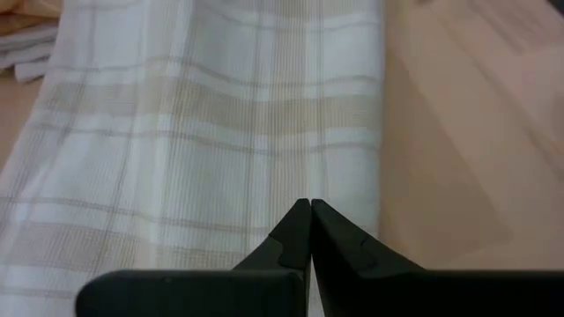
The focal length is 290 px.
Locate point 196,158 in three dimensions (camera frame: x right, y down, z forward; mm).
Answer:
(-46, -2, 150)

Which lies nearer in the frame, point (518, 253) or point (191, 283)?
point (191, 283)

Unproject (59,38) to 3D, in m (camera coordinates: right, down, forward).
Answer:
(-0.152, -0.083, 0.190)

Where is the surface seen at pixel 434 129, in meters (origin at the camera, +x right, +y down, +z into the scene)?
(0.085, -0.018, 0.161)

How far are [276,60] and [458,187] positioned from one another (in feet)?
0.42

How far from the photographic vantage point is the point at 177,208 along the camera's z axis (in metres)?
0.14

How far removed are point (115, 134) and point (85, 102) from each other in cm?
3.2

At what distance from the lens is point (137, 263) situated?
144mm

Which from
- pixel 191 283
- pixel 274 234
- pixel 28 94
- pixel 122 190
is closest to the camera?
pixel 191 283

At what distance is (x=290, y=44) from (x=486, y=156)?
0.13 metres

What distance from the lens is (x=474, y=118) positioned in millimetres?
161

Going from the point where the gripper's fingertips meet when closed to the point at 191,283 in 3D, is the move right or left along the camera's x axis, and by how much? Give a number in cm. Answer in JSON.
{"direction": "left", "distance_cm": 2.1}

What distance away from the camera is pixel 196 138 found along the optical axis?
0.15m

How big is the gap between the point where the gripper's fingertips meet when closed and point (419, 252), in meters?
0.07

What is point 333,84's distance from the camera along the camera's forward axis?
0.550 feet

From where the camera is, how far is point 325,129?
6.18 inches

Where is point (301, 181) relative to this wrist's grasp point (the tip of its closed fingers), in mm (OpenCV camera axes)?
(-1, -8, 42)

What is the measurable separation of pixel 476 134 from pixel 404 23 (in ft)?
0.30

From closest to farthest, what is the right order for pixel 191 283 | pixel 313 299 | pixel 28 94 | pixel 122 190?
1. pixel 191 283
2. pixel 313 299
3. pixel 122 190
4. pixel 28 94

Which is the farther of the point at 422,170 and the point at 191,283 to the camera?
the point at 422,170

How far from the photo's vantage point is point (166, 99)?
0.15 meters

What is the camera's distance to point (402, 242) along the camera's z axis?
138 millimetres

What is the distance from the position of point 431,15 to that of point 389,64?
5.4cm

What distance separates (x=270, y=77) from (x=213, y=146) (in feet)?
0.19

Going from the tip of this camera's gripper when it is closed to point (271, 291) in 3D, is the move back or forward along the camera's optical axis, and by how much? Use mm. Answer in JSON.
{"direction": "back", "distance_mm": 75}

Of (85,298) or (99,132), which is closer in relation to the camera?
(85,298)

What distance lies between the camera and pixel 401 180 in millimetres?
151
